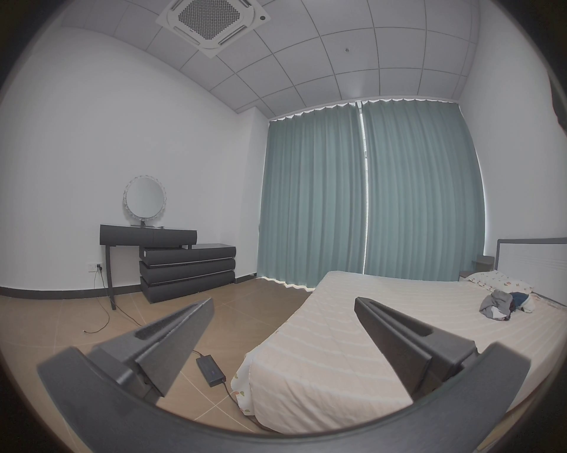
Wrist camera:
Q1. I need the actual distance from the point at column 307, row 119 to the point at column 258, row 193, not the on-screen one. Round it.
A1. The real-world distance between the point at column 307, row 119 and the point at column 258, row 193 is approximately 152 centimetres.

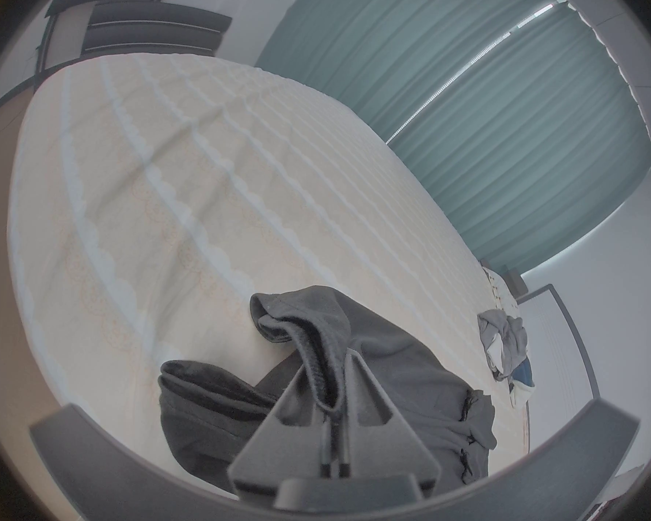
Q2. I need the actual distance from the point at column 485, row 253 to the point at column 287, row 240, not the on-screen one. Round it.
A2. The real-world distance between the point at column 485, row 253 and the point at column 287, row 240 is approximately 188 centimetres.

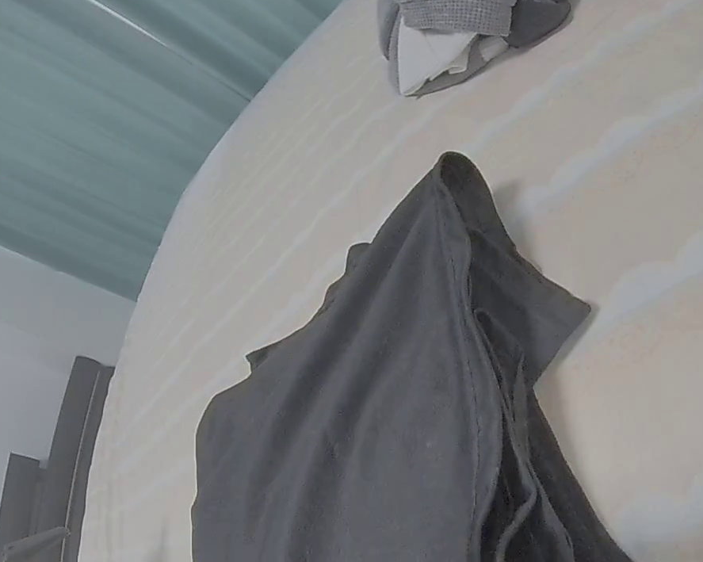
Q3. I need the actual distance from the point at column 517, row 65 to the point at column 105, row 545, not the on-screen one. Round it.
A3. The real-world distance between the point at column 517, row 65 and the point at column 105, row 545 is approximately 91 centimetres.

